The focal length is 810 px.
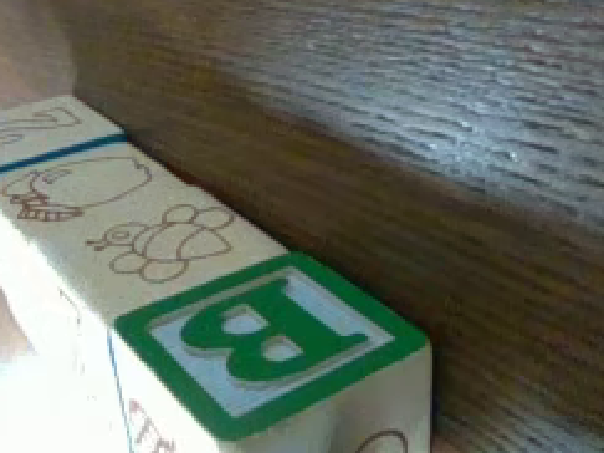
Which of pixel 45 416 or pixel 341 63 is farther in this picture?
pixel 45 416

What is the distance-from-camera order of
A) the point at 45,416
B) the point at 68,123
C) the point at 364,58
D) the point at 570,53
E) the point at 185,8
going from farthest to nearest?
1. the point at 45,416
2. the point at 68,123
3. the point at 185,8
4. the point at 364,58
5. the point at 570,53

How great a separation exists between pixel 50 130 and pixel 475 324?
11.0cm

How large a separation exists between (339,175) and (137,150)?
0.07m

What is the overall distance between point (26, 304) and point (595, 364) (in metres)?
0.10

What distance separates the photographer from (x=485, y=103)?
0.08 meters

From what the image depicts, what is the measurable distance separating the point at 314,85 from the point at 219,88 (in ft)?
0.09

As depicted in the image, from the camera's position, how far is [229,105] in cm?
12.6

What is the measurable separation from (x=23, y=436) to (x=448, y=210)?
38.9cm

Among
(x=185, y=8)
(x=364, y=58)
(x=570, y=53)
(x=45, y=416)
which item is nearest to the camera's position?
(x=570, y=53)

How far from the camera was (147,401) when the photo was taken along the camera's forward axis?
10.0cm

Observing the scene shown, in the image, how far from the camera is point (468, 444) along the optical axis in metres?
0.10

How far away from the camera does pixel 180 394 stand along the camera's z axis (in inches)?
3.63

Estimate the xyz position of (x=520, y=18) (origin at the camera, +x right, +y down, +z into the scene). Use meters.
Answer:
(0.020, -0.019, 0.074)

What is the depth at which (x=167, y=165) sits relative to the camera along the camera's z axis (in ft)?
0.50

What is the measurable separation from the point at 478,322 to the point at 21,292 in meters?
0.09

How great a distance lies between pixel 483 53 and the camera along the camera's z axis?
0.08m

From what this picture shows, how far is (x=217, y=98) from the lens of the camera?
12.9 cm

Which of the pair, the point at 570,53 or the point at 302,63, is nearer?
the point at 570,53

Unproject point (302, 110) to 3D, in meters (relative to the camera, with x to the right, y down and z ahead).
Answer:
(0.000, -0.016, 0.110)

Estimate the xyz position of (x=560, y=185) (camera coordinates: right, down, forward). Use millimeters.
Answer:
(25, -4, 76)

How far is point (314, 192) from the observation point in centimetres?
11.4
